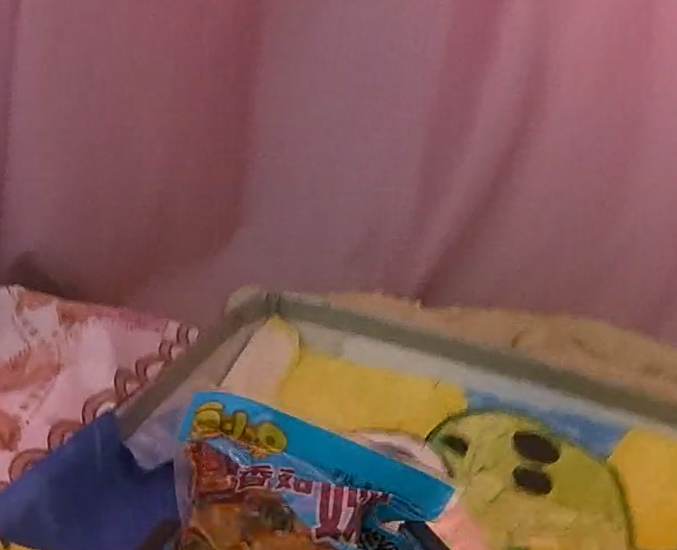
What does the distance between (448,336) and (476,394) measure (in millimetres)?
33

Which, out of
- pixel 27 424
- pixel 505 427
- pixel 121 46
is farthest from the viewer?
pixel 121 46

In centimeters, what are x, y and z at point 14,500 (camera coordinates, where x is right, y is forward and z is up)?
(-10.7, 18.2, -7.2)

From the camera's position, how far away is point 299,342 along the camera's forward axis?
34.4cm

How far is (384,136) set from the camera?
1.393ft

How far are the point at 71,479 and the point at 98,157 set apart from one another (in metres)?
0.244

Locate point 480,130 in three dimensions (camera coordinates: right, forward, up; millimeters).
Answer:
(91, 398, 95)

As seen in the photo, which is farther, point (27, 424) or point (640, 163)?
point (640, 163)

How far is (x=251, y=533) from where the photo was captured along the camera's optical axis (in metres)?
0.131

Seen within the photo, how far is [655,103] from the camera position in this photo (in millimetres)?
356

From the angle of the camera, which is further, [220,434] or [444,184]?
[444,184]

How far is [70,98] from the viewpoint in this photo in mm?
361

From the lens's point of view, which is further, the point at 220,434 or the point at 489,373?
the point at 489,373

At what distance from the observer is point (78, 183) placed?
39.3 centimetres

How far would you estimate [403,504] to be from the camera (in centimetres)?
14.0

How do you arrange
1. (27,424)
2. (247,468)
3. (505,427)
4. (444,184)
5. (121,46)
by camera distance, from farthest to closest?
(444,184), (121,46), (505,427), (27,424), (247,468)

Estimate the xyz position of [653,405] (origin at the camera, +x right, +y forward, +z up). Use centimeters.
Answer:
(16.7, 30.2, -6.2)

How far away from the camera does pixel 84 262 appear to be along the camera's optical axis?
0.419 meters

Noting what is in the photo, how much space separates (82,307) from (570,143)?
311mm

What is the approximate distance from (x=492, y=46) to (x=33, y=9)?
274mm

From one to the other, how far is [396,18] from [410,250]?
0.161 m

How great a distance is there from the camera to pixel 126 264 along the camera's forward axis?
17.02 inches

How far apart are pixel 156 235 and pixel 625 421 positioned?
1.057ft
